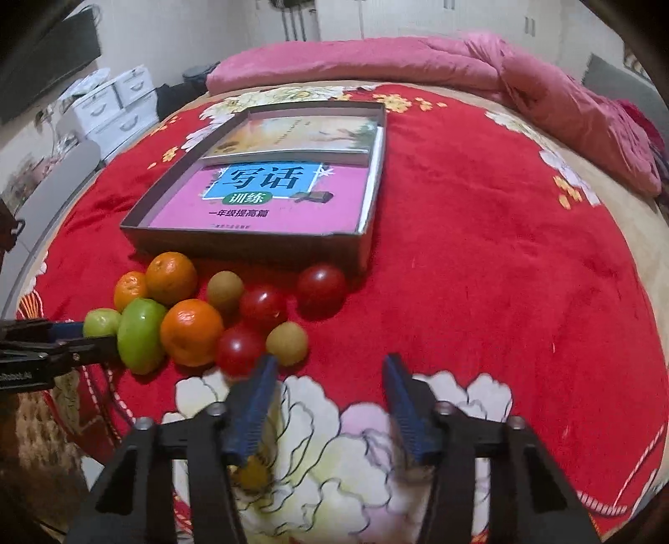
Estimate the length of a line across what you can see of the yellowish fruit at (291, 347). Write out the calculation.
Real span ≈ 2.3 cm
Opposite edges: (274, 329), (303, 359)
Span in the image = √((303 − 274)² + (359 − 329)²) = 42 px
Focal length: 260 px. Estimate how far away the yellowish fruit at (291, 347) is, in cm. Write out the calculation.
Distance = focal length × real span ÷ span in the image = 260 × 2.3 ÷ 42 = 14.2 cm
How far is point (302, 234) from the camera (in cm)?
14.1
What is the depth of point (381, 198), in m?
0.202
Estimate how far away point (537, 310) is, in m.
0.131
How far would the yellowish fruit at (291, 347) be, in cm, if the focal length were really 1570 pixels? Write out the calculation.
Distance = focal length × real span ÷ span in the image = 1570 × 2.3 ÷ 42 = 86.0 cm
